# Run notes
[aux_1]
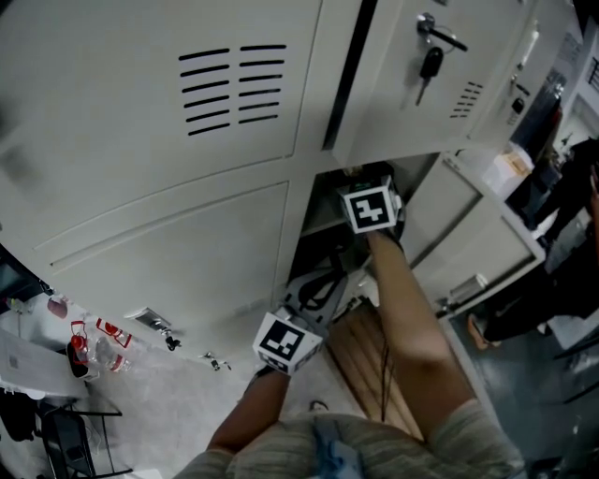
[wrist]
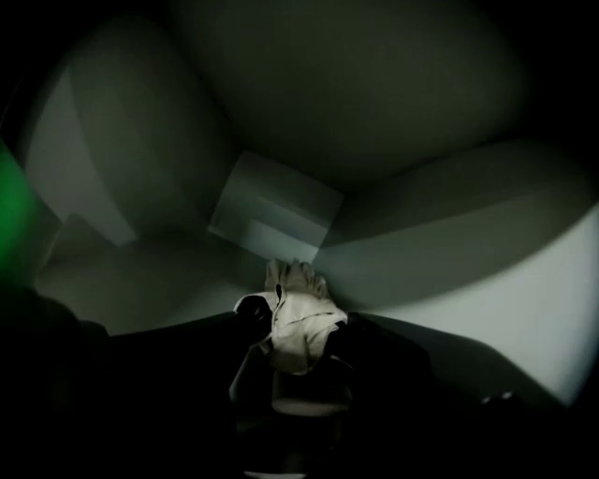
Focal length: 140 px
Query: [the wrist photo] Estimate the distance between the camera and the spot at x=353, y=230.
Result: Approximately 20.6 centimeters
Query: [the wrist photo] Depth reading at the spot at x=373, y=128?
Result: Approximately 10.4 centimeters
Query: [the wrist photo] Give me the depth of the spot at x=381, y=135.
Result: Approximately 10.9 centimeters
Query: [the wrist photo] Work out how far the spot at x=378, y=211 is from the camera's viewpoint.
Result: Approximately 15.8 centimeters
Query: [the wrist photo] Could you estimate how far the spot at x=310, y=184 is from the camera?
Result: Approximately 29.9 centimeters
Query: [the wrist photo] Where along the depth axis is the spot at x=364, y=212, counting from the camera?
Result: Approximately 19.1 centimeters
